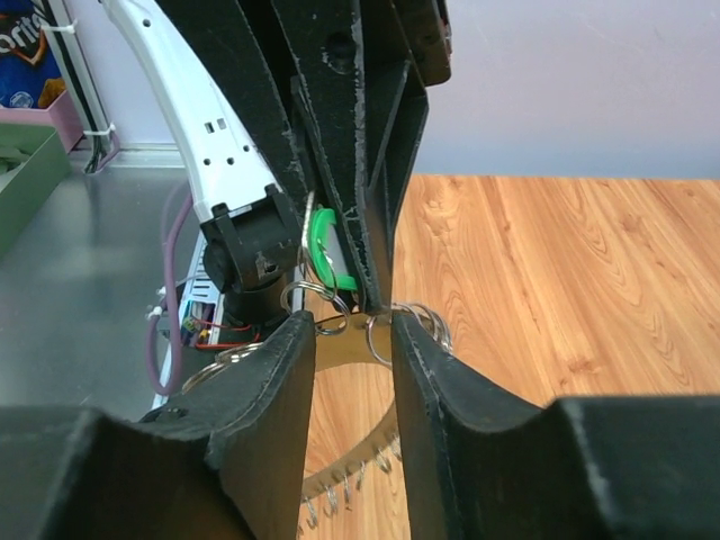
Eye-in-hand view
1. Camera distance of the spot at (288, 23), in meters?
0.111 meters
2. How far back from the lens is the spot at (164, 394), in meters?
0.439 meters
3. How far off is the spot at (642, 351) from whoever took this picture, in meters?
0.506 meters
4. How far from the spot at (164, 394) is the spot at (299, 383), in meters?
0.376 meters
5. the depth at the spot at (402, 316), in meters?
0.136 meters
